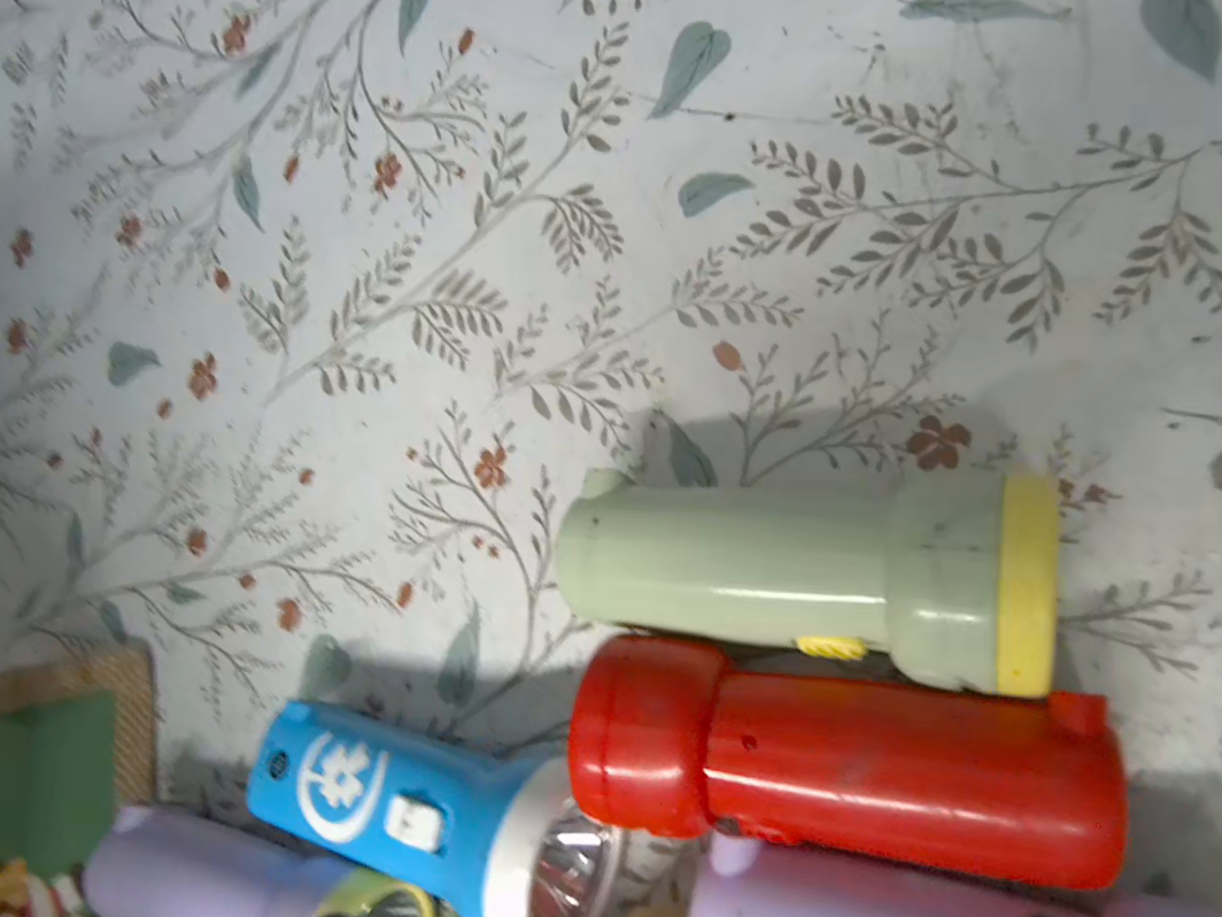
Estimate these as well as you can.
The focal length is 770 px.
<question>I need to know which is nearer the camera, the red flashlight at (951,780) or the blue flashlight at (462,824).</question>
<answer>The red flashlight is nearer.</answer>
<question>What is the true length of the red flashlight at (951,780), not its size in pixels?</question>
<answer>I'd say 0.118 m.</answer>
